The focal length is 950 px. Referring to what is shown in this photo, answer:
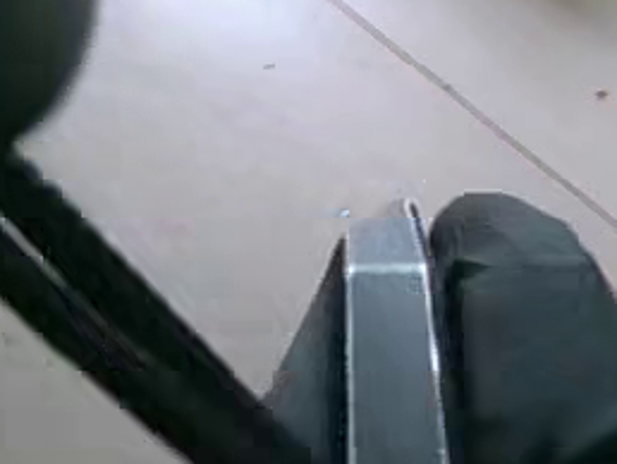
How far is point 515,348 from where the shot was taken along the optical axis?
0.210ft

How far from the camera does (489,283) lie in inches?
2.74

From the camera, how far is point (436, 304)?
7.2 cm

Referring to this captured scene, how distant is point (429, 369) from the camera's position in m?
0.065

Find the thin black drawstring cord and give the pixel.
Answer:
(123,350)

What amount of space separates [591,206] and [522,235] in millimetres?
150

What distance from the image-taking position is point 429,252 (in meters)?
0.080

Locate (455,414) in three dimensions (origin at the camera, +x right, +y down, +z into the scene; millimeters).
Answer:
(10, 12, 63)

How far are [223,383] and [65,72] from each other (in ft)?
0.070

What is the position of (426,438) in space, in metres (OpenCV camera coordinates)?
(0.008, 0.013, 0.062)

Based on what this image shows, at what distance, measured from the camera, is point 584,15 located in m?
0.288

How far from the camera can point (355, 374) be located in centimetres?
6.6

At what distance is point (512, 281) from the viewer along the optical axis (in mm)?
70
